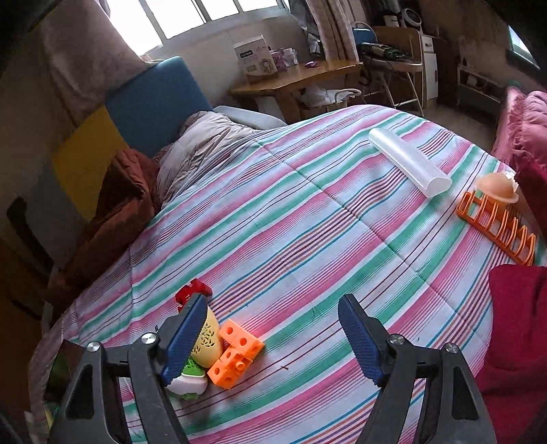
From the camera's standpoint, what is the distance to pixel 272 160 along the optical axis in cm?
35.3

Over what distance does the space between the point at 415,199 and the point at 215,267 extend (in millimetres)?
268

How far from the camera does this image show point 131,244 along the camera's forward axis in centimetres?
35.5

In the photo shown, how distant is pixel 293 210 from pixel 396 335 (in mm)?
215

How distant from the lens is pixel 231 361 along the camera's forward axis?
16.1 cm

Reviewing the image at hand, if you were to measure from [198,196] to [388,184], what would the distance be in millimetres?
313

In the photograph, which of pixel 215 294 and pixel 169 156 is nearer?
pixel 215 294

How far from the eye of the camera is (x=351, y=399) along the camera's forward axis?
4.98 inches

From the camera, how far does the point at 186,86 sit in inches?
25.21

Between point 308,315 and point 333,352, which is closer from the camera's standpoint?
point 333,352

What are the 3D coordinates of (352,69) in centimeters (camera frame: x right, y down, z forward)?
(35.6, -74.8, 64.8)

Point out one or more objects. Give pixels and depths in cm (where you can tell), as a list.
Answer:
- orange blocks [236, 355]: 16.4 cm
- clear tube case [408, 162]
- orange rack [495, 229]
- wooden desk [293, 78]: 64.8 cm
- peach cap [497, 188]

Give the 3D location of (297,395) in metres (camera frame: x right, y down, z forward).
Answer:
(0.022, 0.134, 0.143)

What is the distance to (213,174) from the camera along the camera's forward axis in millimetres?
401

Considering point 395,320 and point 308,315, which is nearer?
point 395,320

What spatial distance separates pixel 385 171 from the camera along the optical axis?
25.6cm

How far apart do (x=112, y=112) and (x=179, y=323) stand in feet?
3.089

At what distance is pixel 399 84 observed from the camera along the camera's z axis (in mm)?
1053
